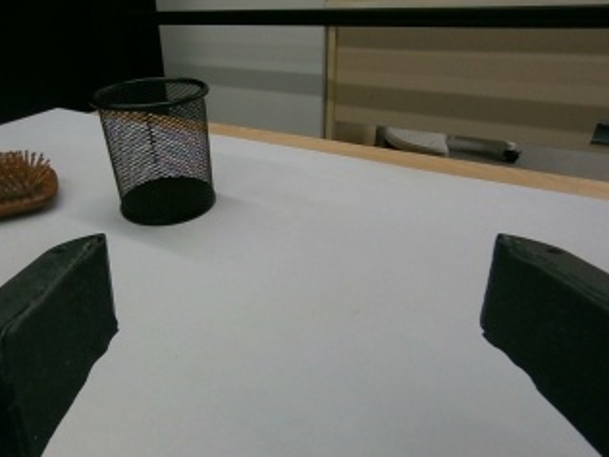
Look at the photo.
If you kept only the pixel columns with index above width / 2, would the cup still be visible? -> No
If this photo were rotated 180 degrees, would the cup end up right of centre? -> Yes
